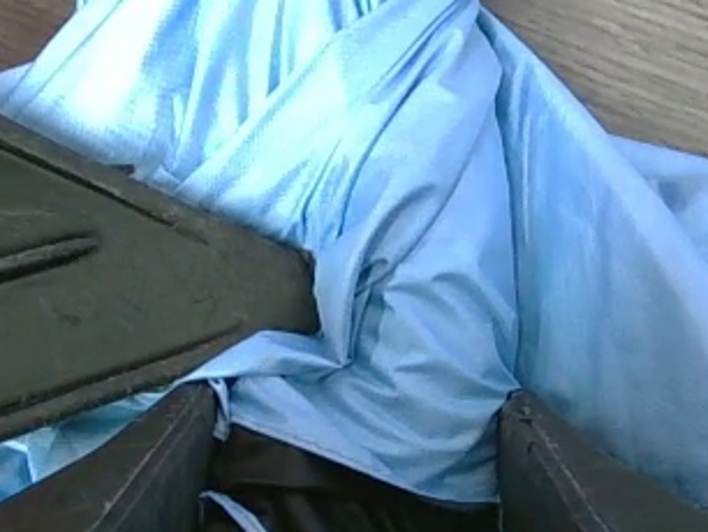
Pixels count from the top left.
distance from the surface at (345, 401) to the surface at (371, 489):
0.014 meters.
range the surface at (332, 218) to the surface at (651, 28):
0.075 meters.
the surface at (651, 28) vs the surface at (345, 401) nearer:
The surface at (345, 401).
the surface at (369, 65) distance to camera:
0.144 meters.
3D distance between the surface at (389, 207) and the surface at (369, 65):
0.024 meters.
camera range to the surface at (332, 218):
0.141 meters.
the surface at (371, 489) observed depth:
0.131 meters.
